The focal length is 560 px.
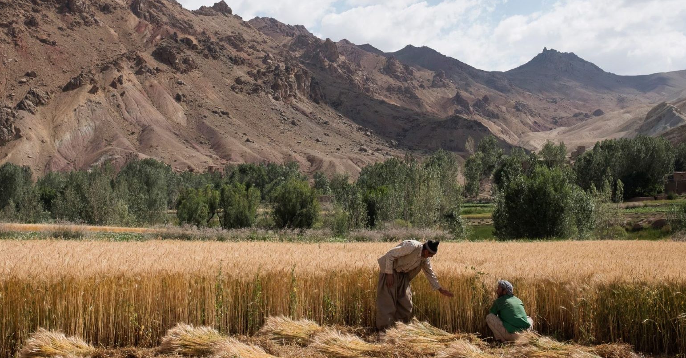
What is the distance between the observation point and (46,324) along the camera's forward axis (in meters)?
8.92

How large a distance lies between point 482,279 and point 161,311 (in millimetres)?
6243

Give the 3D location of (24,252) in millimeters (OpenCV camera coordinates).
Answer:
(-6588, 1532, 11231)

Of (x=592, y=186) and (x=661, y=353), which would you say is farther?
(x=592, y=186)

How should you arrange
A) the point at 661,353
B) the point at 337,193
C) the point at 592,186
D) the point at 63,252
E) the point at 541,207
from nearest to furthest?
the point at 661,353 → the point at 63,252 → the point at 541,207 → the point at 592,186 → the point at 337,193

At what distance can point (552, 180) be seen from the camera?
49264 mm

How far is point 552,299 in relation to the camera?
11.2 metres

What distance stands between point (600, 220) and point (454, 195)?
18.6 metres

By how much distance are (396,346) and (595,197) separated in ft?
172

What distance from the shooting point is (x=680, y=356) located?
9829 millimetres

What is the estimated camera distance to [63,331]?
911cm

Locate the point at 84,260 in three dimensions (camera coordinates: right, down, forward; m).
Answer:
(-4.91, 1.56, 10.39)

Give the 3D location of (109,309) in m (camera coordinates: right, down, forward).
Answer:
(-4.06, 2.28, 9.53)

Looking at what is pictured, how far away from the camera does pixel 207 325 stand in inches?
407

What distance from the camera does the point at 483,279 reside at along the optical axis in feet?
37.7

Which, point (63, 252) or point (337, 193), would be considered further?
point (337, 193)

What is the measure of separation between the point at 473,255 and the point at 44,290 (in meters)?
10.8

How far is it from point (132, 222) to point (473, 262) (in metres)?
47.9

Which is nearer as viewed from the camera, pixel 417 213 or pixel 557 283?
pixel 557 283

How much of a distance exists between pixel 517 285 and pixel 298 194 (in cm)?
4133

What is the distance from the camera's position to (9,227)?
3943 centimetres

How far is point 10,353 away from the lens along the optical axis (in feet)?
28.2

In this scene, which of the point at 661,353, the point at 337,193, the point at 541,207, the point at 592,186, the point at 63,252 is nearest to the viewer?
the point at 661,353
